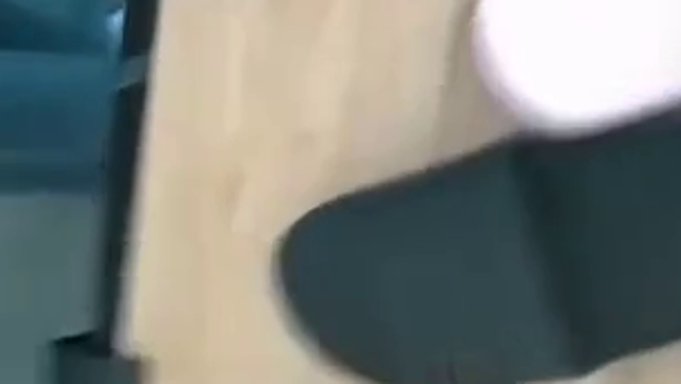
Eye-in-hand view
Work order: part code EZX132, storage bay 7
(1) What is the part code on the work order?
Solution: EZX132
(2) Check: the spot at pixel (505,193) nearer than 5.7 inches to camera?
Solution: no
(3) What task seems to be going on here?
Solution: Unclear, possibly handling a dark object
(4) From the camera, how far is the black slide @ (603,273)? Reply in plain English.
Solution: Roughly 11 inches.
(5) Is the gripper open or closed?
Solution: I can't tell, because the gripper's fingers aren't clearly visible.
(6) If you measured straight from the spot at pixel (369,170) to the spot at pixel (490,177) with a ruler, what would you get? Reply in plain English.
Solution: About 2 inches, straight-line.
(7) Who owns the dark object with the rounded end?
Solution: The photo doesn't show who owns it, so I can't tell.
